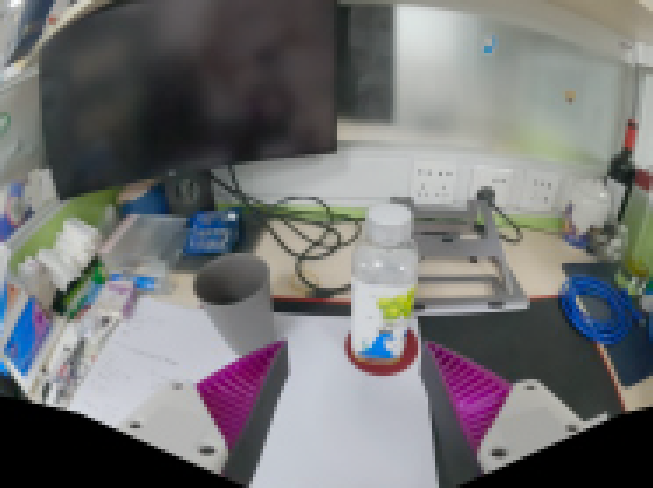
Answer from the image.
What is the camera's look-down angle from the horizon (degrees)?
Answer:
34
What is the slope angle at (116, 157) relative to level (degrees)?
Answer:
88
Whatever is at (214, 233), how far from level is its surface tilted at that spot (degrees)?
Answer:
21
